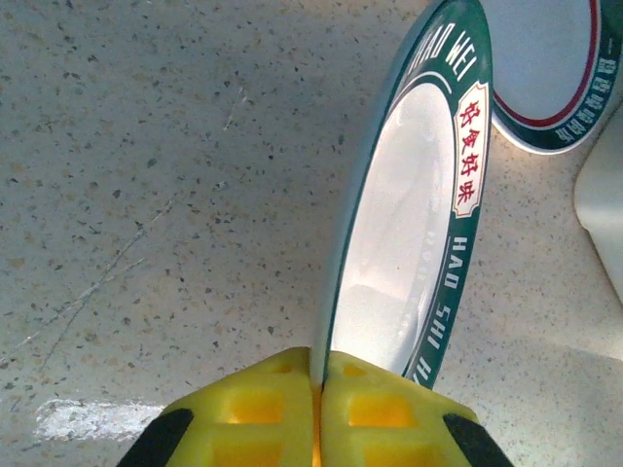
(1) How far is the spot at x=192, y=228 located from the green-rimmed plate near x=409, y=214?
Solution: around 10.0 cm
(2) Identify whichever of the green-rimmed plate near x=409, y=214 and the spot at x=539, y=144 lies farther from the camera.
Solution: the spot at x=539, y=144
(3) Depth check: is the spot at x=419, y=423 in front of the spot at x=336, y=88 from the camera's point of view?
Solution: yes
